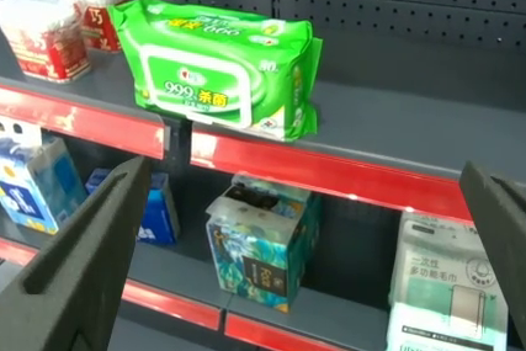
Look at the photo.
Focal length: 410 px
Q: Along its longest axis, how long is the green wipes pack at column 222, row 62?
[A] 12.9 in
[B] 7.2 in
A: B
